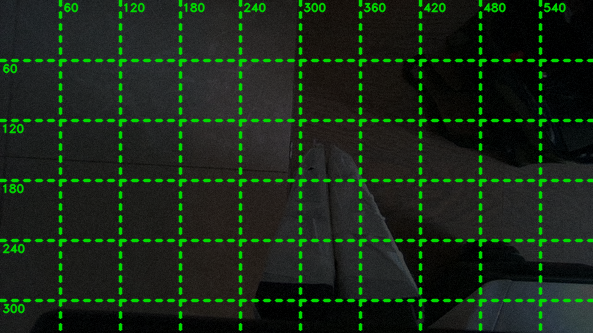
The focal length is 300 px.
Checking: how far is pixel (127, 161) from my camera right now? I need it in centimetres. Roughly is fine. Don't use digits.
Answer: Sixty-two centimetres.
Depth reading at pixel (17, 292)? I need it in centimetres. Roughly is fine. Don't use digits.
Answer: Sixty-three centimetres.
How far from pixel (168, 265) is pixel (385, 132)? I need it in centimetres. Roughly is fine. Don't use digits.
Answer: Fifty-two centimetres.
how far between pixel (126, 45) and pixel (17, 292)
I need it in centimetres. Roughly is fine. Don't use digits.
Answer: Fifty-eight centimetres.
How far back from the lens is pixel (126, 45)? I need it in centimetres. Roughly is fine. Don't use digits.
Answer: Sixty-two centimetres.
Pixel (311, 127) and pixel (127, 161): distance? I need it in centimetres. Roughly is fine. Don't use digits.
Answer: Thirty-nine centimetres.
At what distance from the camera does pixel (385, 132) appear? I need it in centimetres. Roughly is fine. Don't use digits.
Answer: Sixty-one centimetres.
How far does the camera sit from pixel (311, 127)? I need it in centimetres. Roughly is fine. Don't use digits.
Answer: Sixty-one centimetres.
